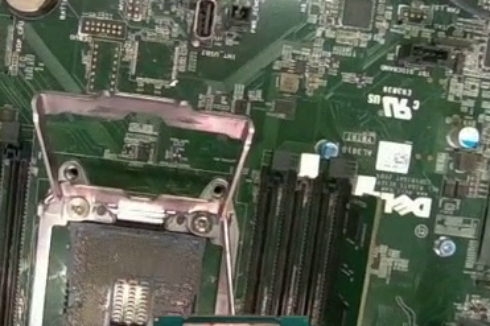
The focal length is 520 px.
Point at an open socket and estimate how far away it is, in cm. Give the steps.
Location: (130, 292)
Endpoints: (34, 255), (234, 262)
Size in the image = sqrt((234 - 34)^2 + (262 - 255)^2) = 200 px
Actual size: about 7.6 cm
Distance = focal length * actual size / size in the image = 520 * 7.6 / 200 = 19.8 cm
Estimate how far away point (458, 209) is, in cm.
20.8
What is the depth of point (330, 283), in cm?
20.3
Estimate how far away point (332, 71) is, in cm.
20.1
